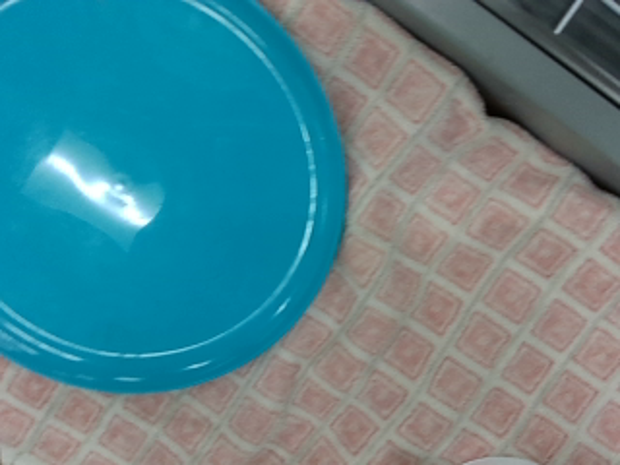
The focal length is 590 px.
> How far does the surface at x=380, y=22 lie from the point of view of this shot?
21.8 cm.
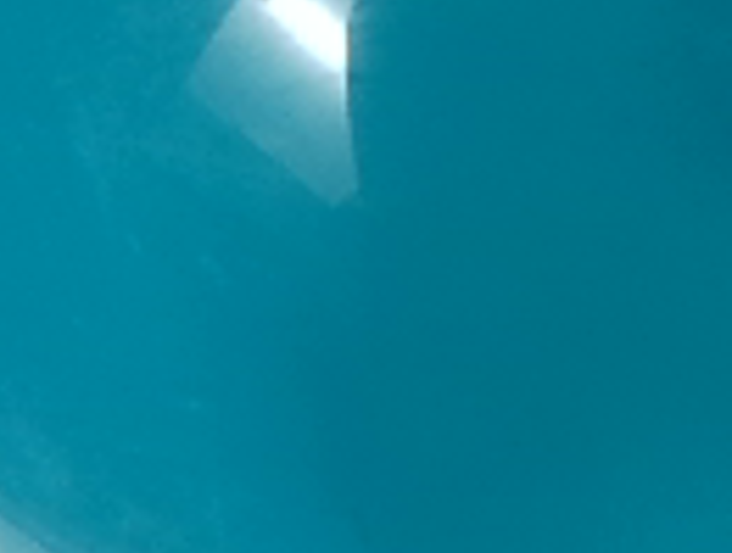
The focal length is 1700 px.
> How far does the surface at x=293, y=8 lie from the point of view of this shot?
9.4 cm.
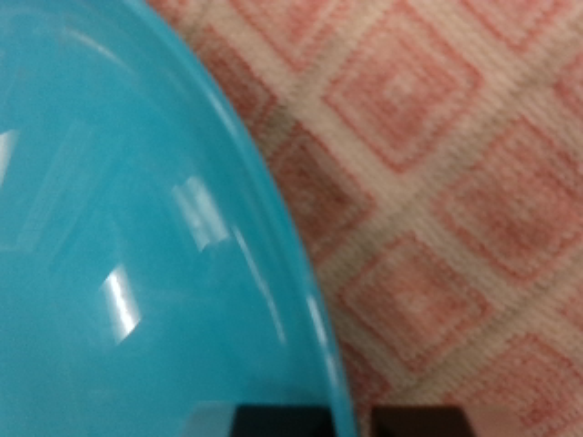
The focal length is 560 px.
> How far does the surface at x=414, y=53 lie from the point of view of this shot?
7.8 cm.
